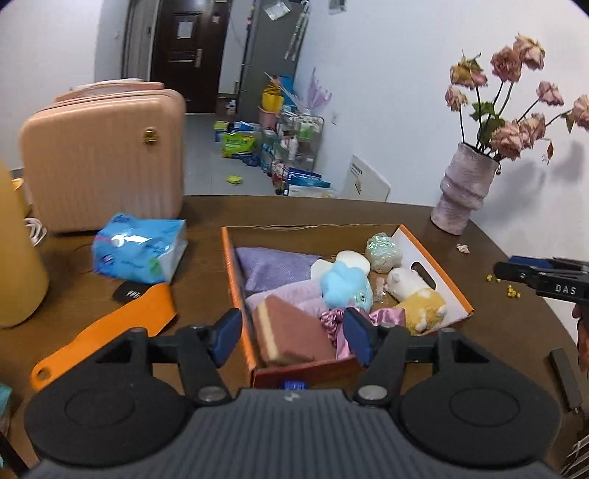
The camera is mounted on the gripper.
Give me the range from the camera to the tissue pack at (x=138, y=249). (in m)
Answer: 0.335
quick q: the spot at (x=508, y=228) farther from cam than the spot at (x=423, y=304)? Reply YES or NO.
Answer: YES
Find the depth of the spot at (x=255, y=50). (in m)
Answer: 2.232
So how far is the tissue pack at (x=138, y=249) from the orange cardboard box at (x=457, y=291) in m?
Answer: 0.469
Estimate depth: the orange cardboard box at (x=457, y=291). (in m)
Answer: 0.366
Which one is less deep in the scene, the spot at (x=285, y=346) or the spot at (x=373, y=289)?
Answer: spot at (x=285, y=346)
